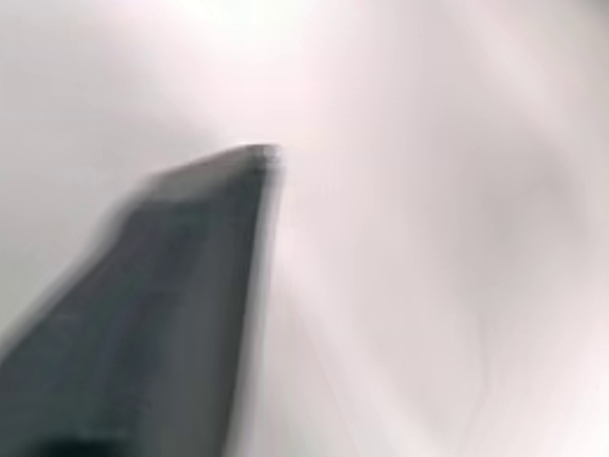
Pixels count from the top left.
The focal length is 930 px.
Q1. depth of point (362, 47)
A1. 13 centimeters

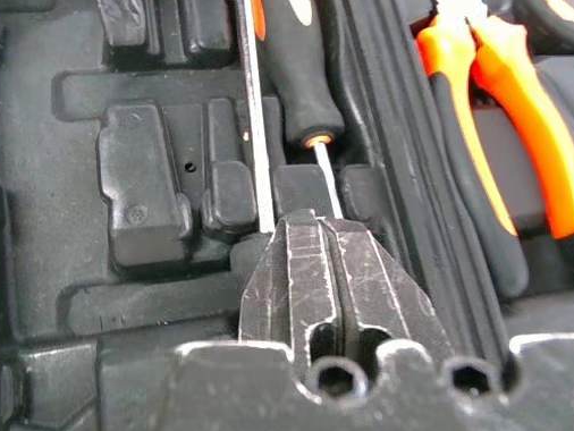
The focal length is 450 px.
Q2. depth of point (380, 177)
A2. 14 centimeters

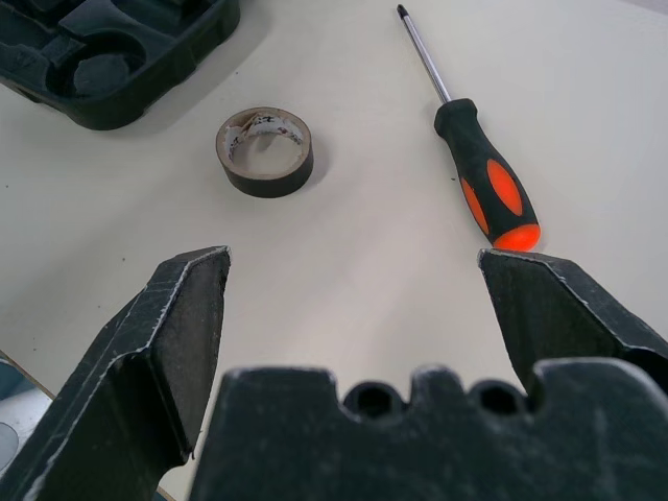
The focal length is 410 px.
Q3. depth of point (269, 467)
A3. 4 centimeters

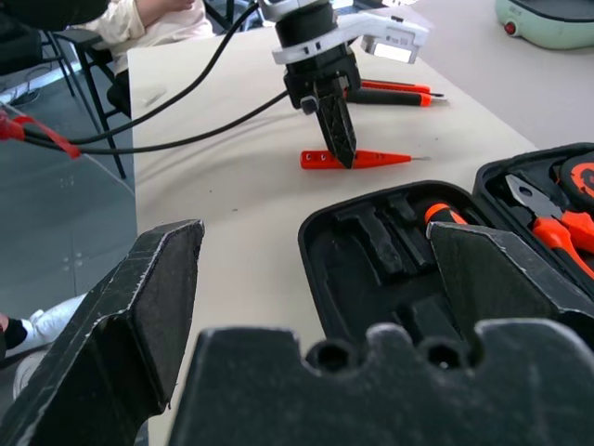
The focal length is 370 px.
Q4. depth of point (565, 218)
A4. 26 centimeters

